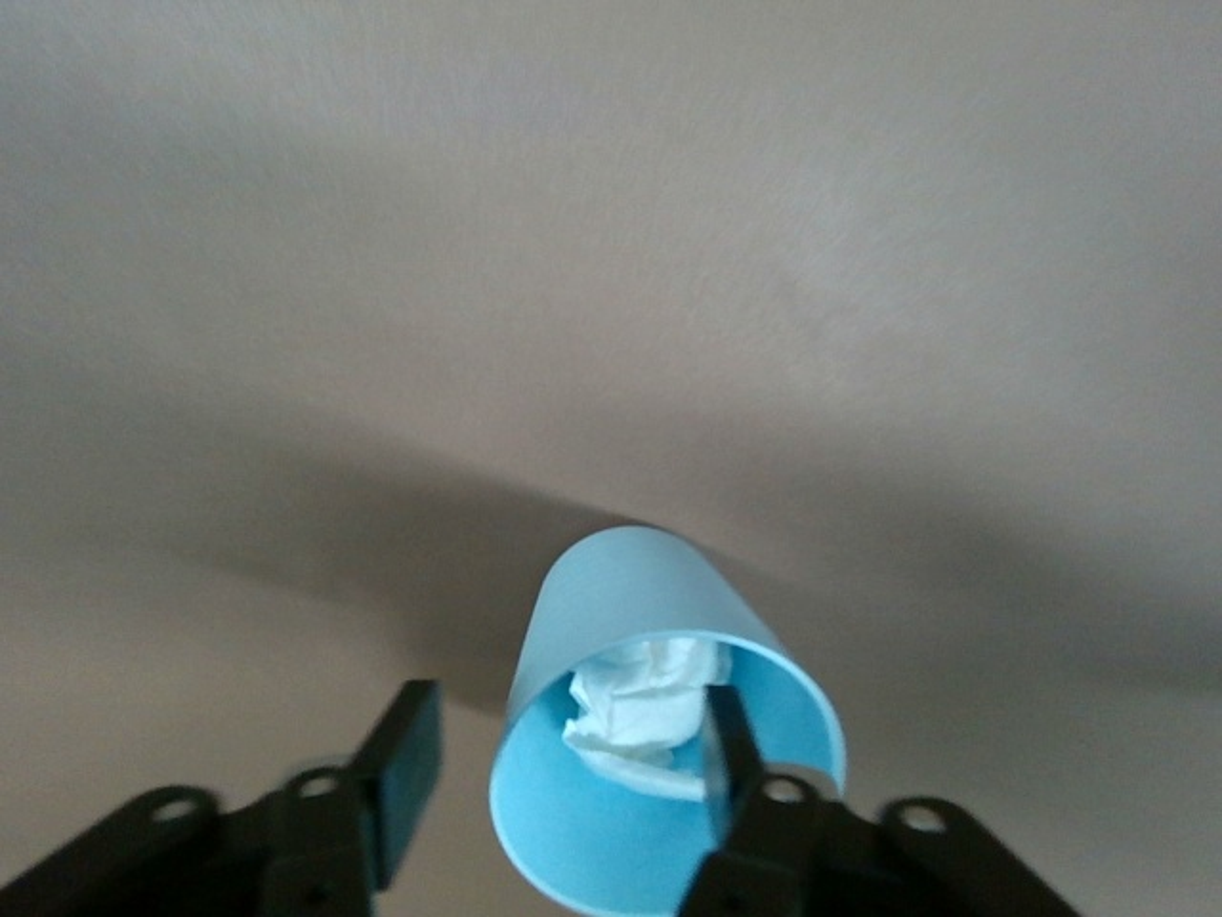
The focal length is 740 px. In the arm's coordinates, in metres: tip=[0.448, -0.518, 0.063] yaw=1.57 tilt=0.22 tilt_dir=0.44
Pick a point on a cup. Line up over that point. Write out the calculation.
Cup: pixel (613, 851)
Spot straight below the gripper: (567, 688)
Offset right in the picture ~ 0.009 m
Offset up in the picture ~ -0.027 m
Picture right, in the arm's axes = (cos(yaw), sin(yaw)) = (cos(1.57), sin(1.57)) = (0.001, 1.000)
Picture up, in the arm's axes = (-sin(yaw), cos(yaw)) = (-1.000, 0.001)
Move = offset right * picture right + offset up * picture up = 0.009 * (0.001, 1.000) + (-0.027) * (-1.000, 0.001) = (0.027, 0.009) m
Target = tip + move = (0.448, -0.518) + (0.027, 0.009) = (0.475, -0.509) m
Length of the move = sqrt(0.027**2 + 0.009**2) = 0.028 m
Lined up before the move (within 0.02 m)? 0.028 >= 0.02, so no
